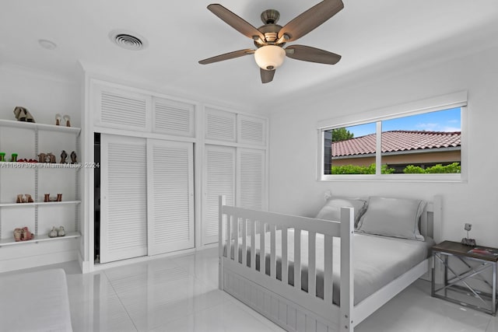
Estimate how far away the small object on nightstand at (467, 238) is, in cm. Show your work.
Endpoints: (468, 223), (468, 245)
Actual span ≈ 20.5 cm
Span in the image = 245 − 223 = 22 px
Focal length ≈ 260 px
Distance = focal length × actual span / span in the image = 260 × 20.5 / 22 = 242.3 cm
